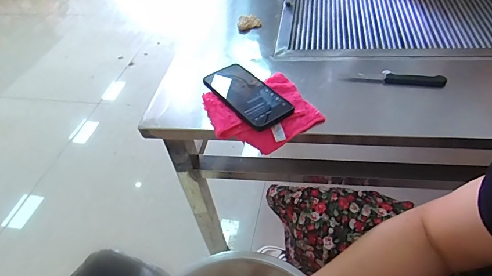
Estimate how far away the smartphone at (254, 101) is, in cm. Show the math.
Edge pixels: (214, 72), (279, 122)
Actual span across the view ≈ 12.8 cm
Apparent span = √((279 - 214)² + (122 - 72)²) = 82 px
Focal length ≈ 340 px
Depth = focal length × actual span / apparent span = 340 × 12.8 / 82 = 53.1 cm
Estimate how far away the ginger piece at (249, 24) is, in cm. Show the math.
Edge pixels: (236, 24), (262, 24)
Actual span across the view ≈ 5.4 cm
Apparent span = 262 - 236 = 26 px
Depth = focal length × actual span / apparent span = 340 × 5.4 / 26 = 70.6 cm
